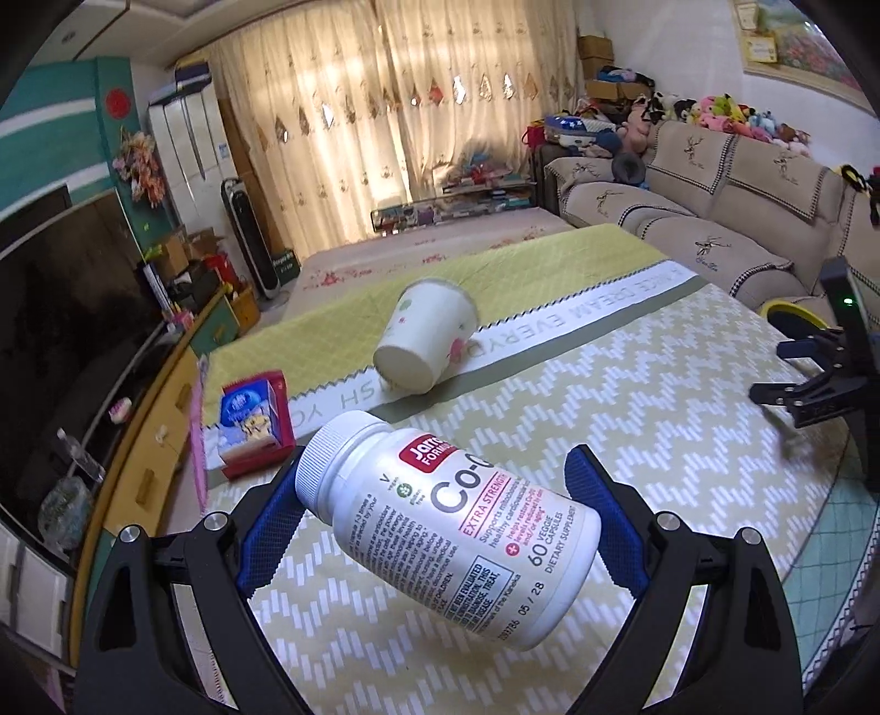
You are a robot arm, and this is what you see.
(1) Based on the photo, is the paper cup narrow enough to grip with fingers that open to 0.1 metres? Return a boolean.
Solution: true
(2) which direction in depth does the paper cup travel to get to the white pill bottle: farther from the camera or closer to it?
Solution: closer
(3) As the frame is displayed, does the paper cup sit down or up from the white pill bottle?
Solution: up
